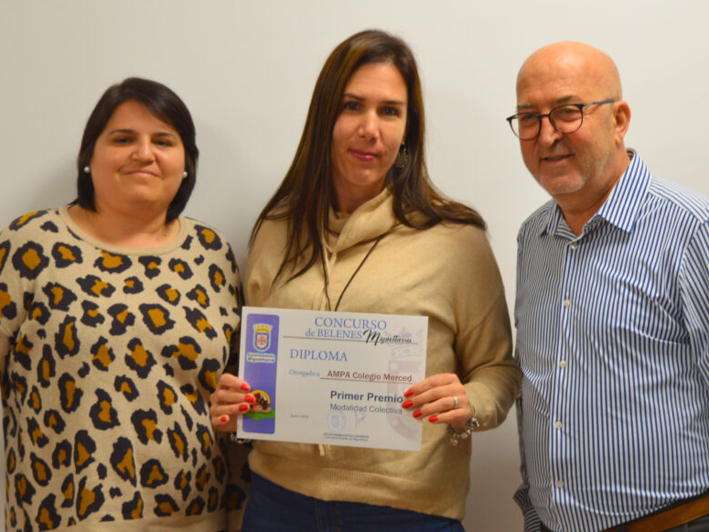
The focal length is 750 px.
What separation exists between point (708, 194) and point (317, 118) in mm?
1189

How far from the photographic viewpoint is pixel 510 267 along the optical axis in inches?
90.4

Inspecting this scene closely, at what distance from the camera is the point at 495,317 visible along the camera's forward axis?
191 cm

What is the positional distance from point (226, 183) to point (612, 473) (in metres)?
1.40

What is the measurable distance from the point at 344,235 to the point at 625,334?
718mm

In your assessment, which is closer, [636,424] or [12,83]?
[636,424]

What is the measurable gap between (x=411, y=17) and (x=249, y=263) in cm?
88

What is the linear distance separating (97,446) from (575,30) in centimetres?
175

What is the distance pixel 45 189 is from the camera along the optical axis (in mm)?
2355

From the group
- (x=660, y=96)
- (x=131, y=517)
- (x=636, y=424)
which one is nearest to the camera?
(x=636, y=424)

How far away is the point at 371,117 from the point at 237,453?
988 mm

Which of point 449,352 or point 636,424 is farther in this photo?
point 449,352

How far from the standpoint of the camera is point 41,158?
2341mm

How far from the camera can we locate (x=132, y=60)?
7.60ft

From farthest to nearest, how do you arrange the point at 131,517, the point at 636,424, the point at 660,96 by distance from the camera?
the point at 660,96 > the point at 131,517 > the point at 636,424

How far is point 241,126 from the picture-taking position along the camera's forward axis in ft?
7.61

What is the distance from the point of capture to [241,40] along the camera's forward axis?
229cm

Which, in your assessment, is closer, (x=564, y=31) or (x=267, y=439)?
(x=267, y=439)

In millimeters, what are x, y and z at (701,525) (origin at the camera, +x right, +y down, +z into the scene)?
(713, 532, 1534)

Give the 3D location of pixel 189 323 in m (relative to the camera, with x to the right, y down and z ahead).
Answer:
(-0.42, 0.15, 1.94)

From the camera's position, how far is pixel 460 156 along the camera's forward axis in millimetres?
2283

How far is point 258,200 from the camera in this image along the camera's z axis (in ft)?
7.69

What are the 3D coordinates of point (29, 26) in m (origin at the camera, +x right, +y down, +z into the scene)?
(-0.99, -0.73, 2.31)
